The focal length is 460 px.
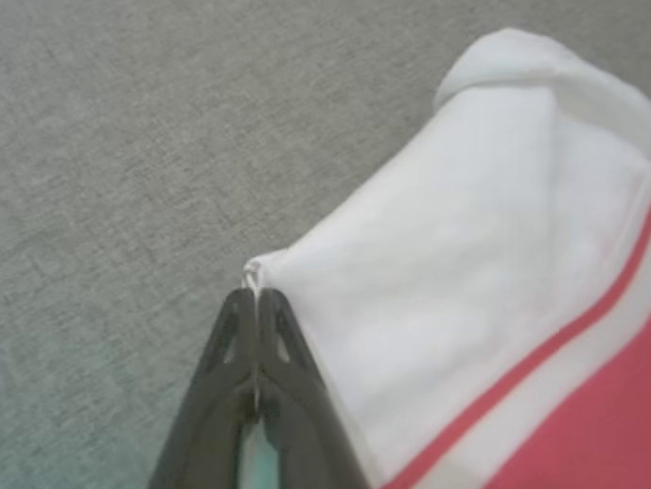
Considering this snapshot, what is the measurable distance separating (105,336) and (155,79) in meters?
0.07

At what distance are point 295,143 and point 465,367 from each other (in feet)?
0.22

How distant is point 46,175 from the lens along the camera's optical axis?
0.10 meters

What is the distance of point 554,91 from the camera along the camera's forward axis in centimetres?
11.9

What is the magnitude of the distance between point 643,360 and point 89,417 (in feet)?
0.40

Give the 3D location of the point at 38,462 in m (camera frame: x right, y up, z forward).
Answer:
(-0.056, -0.043, 0.079)

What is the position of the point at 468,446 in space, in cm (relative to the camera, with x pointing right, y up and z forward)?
(2.9, -4.1, 9.5)

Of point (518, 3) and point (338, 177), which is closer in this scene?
point (338, 177)

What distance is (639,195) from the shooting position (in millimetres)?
122

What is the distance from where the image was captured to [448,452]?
94 millimetres

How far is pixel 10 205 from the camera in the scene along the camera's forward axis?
0.10 meters

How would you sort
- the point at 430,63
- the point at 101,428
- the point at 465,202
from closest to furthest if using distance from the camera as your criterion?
the point at 101,428 < the point at 465,202 < the point at 430,63

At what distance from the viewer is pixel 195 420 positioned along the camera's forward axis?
0.218 feet

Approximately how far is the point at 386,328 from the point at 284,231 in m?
0.03

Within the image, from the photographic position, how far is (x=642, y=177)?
12.4 cm

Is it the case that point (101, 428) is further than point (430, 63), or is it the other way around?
point (430, 63)

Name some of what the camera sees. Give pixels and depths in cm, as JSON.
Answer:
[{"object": "white sleeve", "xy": [483, 221], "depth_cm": 10.7}]

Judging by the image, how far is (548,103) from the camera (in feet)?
0.39
